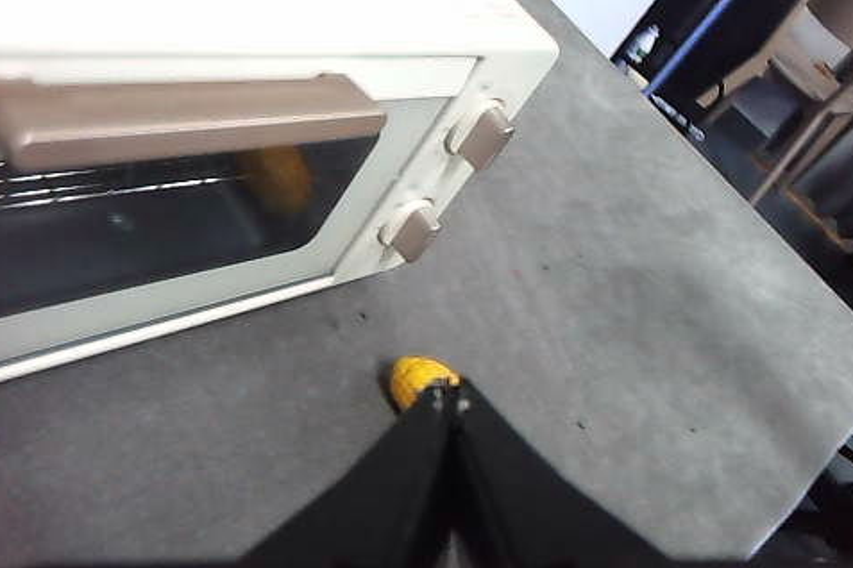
For pointing straight at the oven at (133, 29), is the needed shift up or down in the camera frame? Answer: up
Along the approach vector, what's the offset from the TCP to the oven at (133, 29)? (in m) Answer: about 0.139 metres
The oven at (133, 29), left or right of the fingertips, and how much? (in m) Answer: left 0.093 metres
